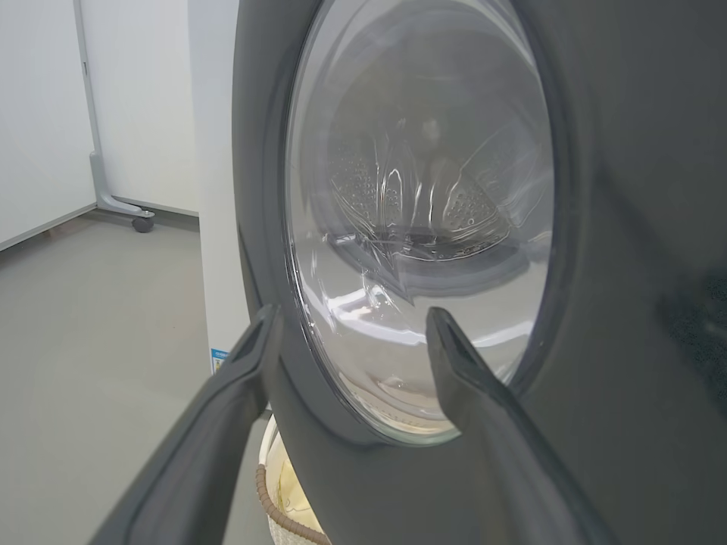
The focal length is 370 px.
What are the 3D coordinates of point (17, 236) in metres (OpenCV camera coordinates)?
(-0.917, -0.097, 0.930)

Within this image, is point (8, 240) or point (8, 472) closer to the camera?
point (8, 472)

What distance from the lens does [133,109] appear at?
1.124 m

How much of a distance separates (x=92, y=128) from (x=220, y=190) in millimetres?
1028

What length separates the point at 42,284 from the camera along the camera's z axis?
903mm

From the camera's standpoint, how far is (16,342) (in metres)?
0.715

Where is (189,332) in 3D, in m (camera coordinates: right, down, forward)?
(-0.400, 0.139, 0.832)

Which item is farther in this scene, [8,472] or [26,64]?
[26,64]

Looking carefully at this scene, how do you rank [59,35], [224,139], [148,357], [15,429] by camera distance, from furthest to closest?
[59,35] → [148,357] → [15,429] → [224,139]

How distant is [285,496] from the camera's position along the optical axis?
19.02 inches

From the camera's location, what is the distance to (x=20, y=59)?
86.0 cm

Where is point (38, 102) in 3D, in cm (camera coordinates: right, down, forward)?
(-85.7, -45.0, 93.4)

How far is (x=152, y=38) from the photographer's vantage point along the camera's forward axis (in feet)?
3.385

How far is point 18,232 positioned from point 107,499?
828 mm

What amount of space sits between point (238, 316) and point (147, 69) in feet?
3.108

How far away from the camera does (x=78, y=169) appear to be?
1.113 meters

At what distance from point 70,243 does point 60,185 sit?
0.176 metres

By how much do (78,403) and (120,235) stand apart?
739 millimetres

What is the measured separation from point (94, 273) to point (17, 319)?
9.08 inches

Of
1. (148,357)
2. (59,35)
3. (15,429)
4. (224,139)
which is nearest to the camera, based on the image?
(224,139)

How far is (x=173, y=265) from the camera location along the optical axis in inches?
42.67

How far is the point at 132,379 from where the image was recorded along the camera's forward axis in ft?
2.250
